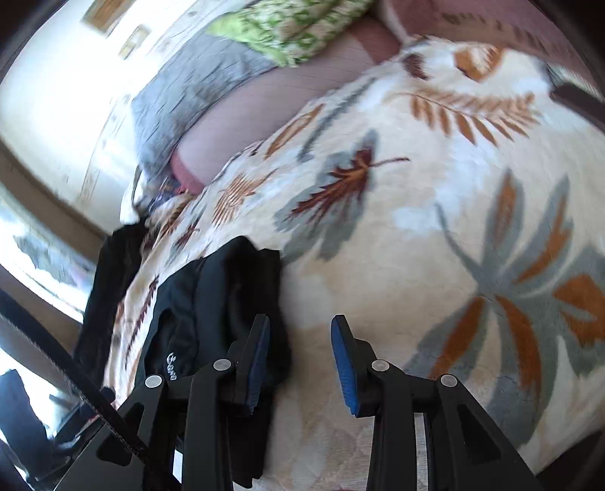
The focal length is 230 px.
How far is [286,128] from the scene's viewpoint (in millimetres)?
449

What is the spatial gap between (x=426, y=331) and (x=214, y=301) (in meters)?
0.135

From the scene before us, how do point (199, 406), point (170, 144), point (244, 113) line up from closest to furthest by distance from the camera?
point (199, 406) < point (244, 113) < point (170, 144)

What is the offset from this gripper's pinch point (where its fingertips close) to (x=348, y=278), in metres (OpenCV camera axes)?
(0.032, -0.024, 0.023)

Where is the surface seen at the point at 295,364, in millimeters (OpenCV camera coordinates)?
(-2, 68, 142)

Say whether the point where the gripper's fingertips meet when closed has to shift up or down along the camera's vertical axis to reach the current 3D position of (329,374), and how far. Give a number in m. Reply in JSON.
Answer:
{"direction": "down", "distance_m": 0.030}

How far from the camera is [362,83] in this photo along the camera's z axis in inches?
13.29

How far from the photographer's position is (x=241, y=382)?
72 millimetres

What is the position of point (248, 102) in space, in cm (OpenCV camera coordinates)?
(-13.2, -41.5, 50.1)

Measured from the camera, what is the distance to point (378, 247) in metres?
0.148

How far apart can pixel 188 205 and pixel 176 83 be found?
1.312ft

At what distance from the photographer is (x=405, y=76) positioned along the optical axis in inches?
9.62

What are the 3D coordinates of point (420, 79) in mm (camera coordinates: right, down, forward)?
(177, -263, 226)

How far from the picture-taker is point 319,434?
0.105m

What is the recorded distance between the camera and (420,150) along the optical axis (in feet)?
0.525

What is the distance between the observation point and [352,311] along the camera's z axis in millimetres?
136

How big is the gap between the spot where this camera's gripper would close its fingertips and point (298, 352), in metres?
0.030

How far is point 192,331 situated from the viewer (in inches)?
6.35

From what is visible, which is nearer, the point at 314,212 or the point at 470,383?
the point at 470,383

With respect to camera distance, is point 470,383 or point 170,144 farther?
point 170,144

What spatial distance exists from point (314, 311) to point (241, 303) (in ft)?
0.163

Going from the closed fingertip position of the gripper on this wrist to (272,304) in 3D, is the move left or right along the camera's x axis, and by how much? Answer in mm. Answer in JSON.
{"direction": "left", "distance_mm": 20}

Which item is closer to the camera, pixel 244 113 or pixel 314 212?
pixel 314 212

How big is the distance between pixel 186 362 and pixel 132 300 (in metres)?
0.449

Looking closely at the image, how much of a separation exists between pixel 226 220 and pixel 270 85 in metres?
0.394

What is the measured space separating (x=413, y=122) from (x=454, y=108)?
52mm

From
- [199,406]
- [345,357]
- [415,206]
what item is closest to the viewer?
[199,406]
